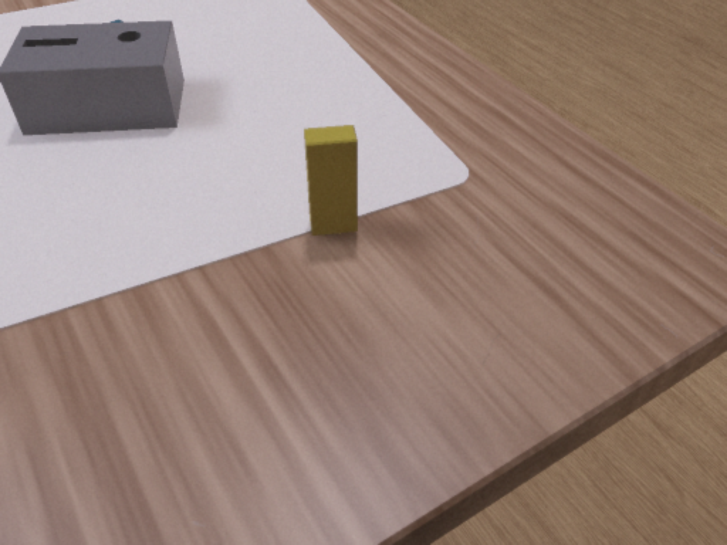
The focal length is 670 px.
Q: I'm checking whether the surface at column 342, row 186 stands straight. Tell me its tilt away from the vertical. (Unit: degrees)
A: 0
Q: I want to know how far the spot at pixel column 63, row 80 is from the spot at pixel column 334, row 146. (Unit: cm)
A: 17.3
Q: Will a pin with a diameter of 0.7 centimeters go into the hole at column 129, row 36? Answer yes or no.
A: Yes
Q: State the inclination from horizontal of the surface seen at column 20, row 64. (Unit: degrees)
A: 1
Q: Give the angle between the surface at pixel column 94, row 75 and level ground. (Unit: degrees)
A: 88
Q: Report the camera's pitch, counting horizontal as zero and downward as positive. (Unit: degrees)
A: 46
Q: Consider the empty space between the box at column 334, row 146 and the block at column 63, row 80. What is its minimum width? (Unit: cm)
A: 11.5
